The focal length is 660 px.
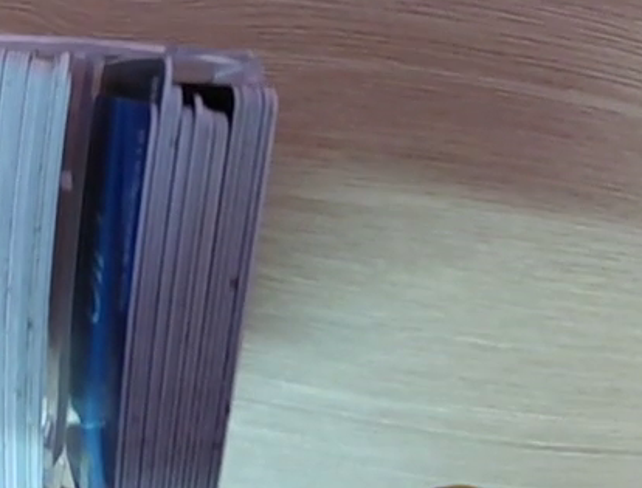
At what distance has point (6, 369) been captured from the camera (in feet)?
0.34

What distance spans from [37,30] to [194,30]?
4.6 cm

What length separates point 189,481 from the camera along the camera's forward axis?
94 millimetres

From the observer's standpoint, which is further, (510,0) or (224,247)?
(510,0)

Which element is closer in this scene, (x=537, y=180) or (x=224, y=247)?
(x=224, y=247)

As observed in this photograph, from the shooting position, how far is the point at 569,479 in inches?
6.66

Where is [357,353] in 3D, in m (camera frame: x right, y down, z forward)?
(0.010, 0.028, 0.168)

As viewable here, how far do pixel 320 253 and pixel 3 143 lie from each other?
0.09 meters

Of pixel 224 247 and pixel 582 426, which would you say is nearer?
pixel 224 247

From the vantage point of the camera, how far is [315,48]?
0.15 metres

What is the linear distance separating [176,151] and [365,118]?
8.1 cm

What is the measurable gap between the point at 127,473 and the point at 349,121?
0.326 feet

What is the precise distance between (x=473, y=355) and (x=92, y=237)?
0.10 meters

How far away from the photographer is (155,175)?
8.4 centimetres

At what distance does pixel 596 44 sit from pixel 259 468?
0.475 feet

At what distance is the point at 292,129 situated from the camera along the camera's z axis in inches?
6.28

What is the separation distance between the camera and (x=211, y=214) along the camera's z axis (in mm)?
87

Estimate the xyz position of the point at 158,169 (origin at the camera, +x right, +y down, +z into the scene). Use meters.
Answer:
(-0.021, -0.010, 0.084)

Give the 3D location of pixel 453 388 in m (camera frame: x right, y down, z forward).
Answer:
(0.035, 0.038, 0.167)

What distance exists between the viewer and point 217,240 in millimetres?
88

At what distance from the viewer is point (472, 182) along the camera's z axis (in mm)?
158
